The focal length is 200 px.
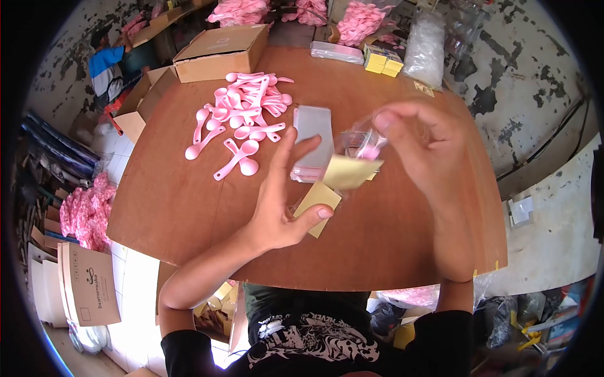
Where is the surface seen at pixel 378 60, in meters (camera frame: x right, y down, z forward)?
(0.238, -0.469, 0.537)

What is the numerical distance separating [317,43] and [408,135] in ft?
2.33

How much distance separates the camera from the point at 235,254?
23.3 cm

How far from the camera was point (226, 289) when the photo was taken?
2.605 ft

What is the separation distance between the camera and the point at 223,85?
0.47 metres

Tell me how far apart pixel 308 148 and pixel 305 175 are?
0.14m

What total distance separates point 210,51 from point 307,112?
1.187 ft

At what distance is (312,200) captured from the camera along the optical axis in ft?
1.16

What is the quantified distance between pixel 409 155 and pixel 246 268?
301 millimetres

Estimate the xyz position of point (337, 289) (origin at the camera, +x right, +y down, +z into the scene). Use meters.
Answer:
(0.048, 0.169, 0.314)

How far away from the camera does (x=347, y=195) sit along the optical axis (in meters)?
0.38

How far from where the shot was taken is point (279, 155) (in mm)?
189

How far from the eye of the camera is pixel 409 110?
0.13 metres

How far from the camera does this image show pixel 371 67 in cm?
57.1

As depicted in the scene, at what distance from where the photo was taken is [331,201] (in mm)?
361

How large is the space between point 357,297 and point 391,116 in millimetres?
525

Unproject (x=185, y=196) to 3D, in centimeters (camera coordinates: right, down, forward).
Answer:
(-25.6, 0.6, 34.1)

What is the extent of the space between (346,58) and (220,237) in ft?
2.25
